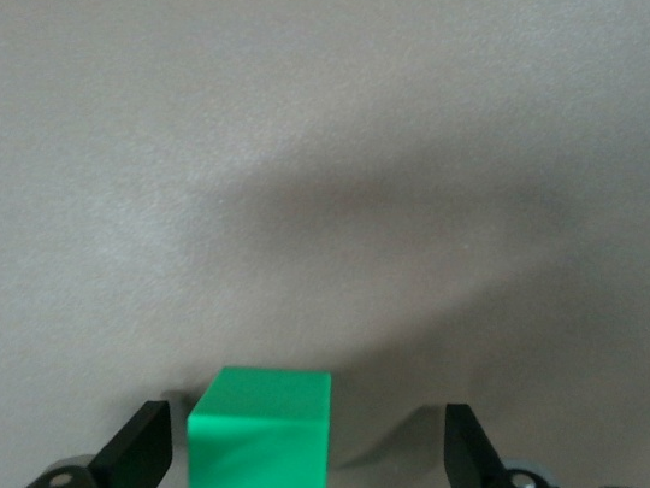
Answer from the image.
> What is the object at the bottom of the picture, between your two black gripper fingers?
It is a green cube-shaped block.
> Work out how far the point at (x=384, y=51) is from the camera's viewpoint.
Depth: 13.7 centimeters.
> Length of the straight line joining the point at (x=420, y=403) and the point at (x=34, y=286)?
~12.8 centimeters
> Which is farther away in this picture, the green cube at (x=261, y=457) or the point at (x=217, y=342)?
The point at (x=217, y=342) lies farther out.
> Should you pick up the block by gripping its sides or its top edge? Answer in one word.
Sides
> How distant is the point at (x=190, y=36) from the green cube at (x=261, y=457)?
Roughly 12.1 centimeters in a straight line.
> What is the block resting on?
The block is resting on a plain greyish surface.
